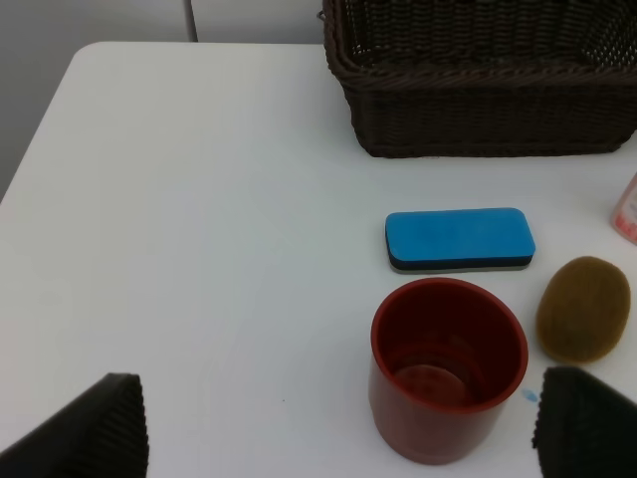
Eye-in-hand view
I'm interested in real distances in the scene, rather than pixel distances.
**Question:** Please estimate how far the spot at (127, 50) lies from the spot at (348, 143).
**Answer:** The 3D distance between the spot at (127, 50) and the spot at (348, 143) comes to 28.7 cm.

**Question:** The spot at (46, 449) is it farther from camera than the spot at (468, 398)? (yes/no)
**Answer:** No

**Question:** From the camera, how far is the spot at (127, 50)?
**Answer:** The distance from the camera to the spot at (127, 50) is 68.1 cm.

